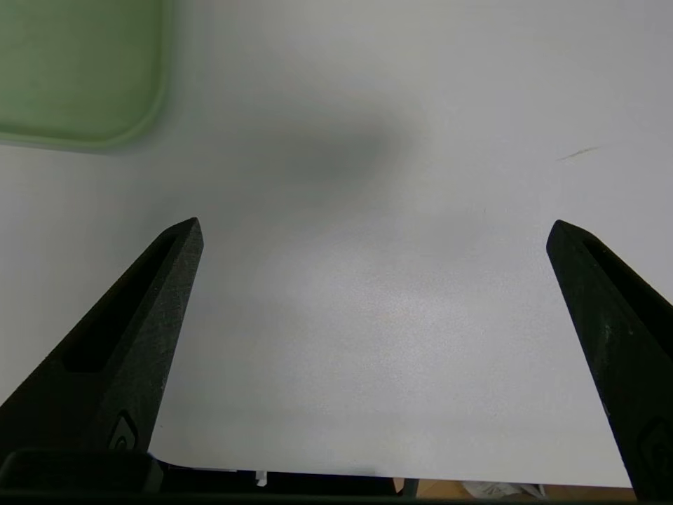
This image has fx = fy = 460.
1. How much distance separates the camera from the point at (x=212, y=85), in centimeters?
About 21.0 cm
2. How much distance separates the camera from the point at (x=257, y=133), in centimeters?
About 21.5 cm
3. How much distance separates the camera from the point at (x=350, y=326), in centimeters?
About 23.7 cm
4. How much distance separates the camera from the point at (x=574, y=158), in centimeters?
About 22.7 cm
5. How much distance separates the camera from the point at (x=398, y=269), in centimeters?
About 23.2 cm
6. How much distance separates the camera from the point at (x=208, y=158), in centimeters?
About 21.6 cm
